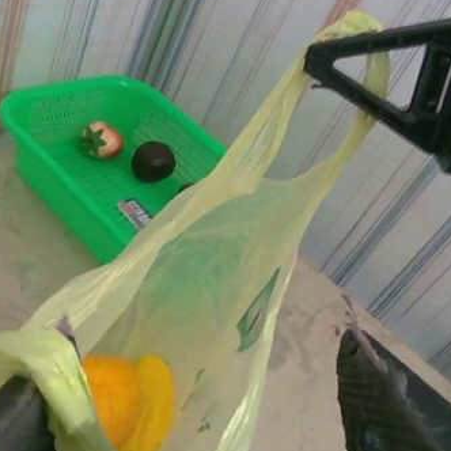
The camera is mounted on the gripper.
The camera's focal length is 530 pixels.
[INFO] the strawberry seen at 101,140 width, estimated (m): 0.059
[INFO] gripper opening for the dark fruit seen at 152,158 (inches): 2.4
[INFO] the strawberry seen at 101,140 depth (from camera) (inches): 30.2
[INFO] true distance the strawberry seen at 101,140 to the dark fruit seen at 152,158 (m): 0.079
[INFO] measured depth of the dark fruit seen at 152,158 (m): 0.766
